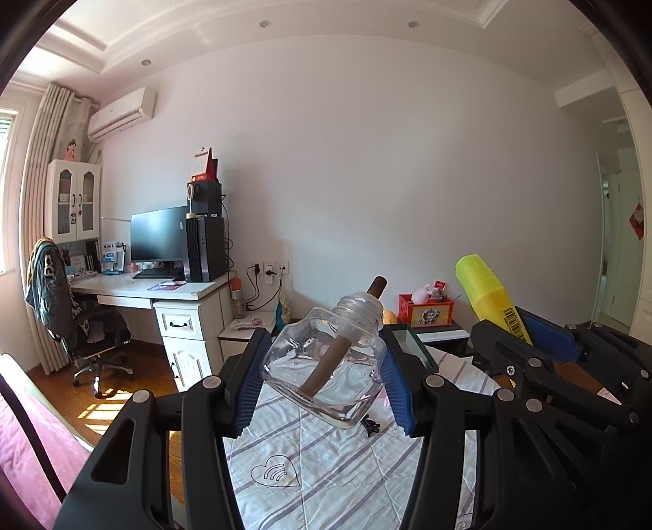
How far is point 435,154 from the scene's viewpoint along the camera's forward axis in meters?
1.485

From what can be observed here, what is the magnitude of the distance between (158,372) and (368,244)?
1.794m

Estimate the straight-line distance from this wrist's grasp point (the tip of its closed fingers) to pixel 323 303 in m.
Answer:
1.536

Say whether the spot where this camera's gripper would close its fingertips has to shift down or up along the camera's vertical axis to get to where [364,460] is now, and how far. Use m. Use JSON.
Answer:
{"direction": "down", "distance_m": 0.241}

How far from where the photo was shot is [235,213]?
157.4cm

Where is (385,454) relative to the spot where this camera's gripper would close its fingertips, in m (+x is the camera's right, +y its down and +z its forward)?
(0.096, 0.240, 0.157)

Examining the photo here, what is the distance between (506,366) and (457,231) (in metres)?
1.738

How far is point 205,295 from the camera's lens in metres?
1.243

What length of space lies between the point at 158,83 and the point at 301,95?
1.380m

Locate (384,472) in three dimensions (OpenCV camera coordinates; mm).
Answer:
(88, 280, 252)

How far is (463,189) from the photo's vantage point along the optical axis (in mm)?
1513

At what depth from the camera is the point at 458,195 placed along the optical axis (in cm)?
152.1

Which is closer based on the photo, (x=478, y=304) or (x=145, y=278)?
(x=478, y=304)

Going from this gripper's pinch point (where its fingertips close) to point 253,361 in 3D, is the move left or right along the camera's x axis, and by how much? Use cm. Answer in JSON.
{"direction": "left", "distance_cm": 2.5}

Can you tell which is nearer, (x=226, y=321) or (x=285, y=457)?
(x=285, y=457)

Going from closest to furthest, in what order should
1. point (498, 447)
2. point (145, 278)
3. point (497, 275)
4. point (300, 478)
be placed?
point (498, 447), point (300, 478), point (145, 278), point (497, 275)

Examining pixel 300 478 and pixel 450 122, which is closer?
pixel 300 478

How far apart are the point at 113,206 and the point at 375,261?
224.6 cm

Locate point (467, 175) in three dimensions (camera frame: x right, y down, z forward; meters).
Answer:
(1.055, -0.671, 1.496)

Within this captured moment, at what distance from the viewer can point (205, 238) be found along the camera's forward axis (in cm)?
127.1

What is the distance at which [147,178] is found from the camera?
1553 millimetres

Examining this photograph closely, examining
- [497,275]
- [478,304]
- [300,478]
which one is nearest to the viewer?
[478,304]

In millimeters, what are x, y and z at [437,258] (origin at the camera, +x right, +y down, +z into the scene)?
(799, -72, 1590)

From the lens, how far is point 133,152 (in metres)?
1.523

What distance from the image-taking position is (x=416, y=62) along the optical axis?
135.9cm

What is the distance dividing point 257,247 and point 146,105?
1.599 metres

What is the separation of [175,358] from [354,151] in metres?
1.671
